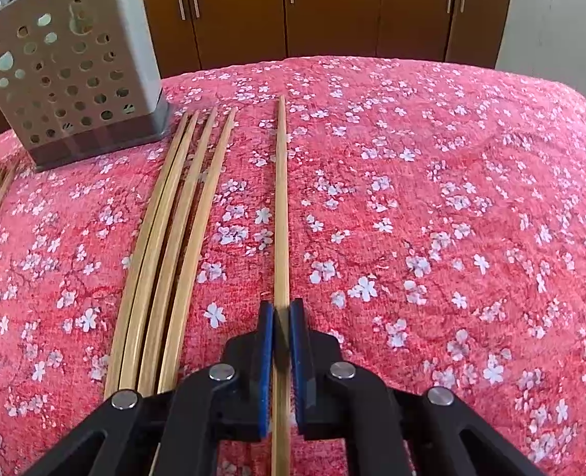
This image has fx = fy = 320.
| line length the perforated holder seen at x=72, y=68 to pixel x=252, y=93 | 14.9 cm |
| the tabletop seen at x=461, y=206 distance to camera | 16.6 cm |
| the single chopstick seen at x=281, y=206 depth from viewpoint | 16.4 cm |
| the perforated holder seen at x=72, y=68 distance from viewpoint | 14.7 cm |
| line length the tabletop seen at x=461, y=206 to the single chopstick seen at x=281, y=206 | 10.5 cm |
